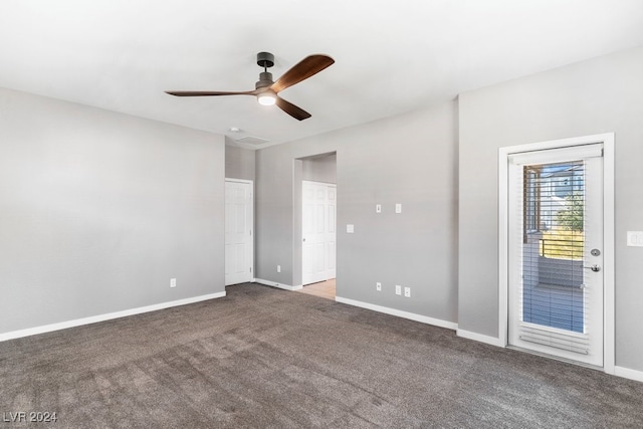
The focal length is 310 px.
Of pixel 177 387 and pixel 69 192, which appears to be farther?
pixel 69 192

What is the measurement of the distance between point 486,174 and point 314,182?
3360 mm

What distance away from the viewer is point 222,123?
4590 millimetres

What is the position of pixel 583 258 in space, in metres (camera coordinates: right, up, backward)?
(2.37, -0.40, -2.84)

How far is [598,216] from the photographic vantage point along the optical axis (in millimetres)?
2756

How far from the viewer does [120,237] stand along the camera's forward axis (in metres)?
4.15

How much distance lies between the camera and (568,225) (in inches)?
115

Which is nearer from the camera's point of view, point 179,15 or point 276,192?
point 179,15

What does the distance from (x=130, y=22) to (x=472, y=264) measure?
12.4ft

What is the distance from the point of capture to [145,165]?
439 cm

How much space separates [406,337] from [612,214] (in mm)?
2201

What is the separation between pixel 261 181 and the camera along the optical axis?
20.3ft

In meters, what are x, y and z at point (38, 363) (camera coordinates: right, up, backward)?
(-2.56, -1.34, -2.84)

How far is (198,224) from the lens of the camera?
495cm

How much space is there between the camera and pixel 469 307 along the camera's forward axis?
345cm

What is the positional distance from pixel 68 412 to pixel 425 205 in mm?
3847

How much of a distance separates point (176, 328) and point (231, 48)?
3.13 m

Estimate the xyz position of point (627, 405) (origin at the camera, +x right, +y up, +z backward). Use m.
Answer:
(2.17, -1.36, -2.23)

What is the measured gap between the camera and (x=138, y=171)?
14.2 feet

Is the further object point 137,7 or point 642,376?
point 642,376

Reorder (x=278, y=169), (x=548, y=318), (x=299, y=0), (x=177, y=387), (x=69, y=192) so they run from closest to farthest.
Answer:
(x=299, y=0)
(x=177, y=387)
(x=548, y=318)
(x=69, y=192)
(x=278, y=169)

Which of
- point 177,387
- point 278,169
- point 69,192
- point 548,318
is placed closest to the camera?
point 177,387

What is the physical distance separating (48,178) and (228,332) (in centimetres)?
273
